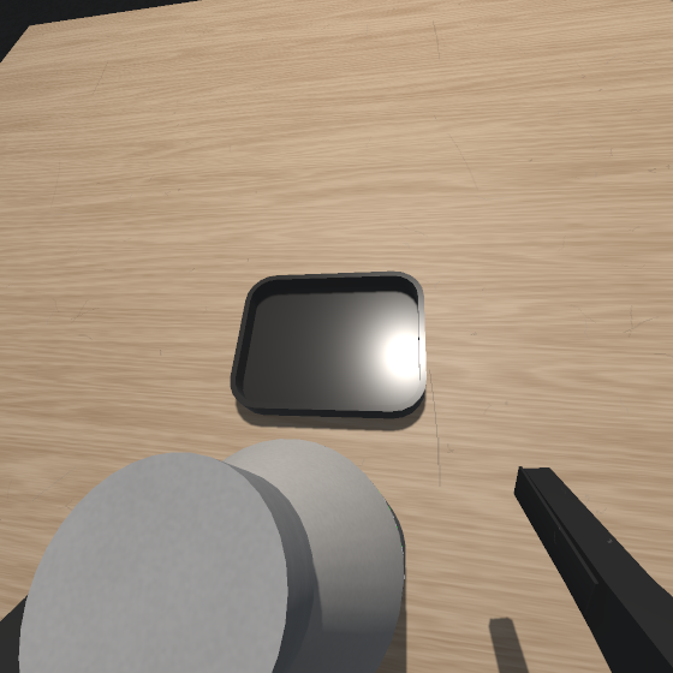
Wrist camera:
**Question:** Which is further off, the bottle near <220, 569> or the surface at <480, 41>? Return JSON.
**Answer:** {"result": "surface at <480, 41>"}

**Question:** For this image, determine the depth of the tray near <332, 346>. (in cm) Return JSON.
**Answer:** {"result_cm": 21.4}

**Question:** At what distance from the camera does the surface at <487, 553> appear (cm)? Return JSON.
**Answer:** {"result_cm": 16.4}

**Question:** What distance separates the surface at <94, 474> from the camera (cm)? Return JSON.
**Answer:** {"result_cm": 20.8}

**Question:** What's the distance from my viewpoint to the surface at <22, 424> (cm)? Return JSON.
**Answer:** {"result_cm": 22.8}

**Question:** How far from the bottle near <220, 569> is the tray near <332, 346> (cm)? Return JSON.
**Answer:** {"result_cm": 17.4}

